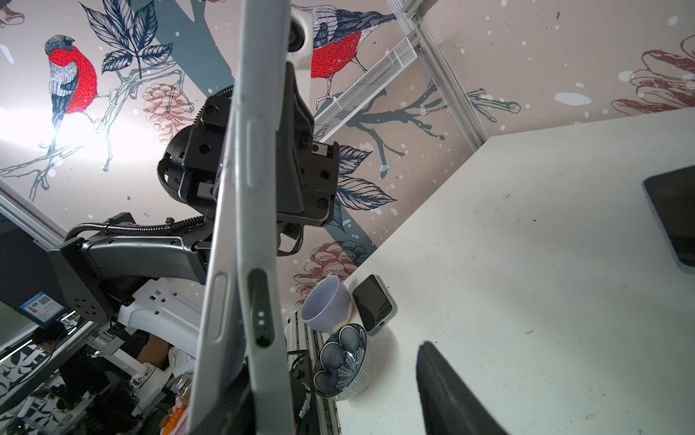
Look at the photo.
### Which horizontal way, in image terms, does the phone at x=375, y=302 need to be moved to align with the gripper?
Left.

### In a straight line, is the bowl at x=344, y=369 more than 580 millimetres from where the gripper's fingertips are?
No.

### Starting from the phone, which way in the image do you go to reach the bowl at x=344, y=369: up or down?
Down.

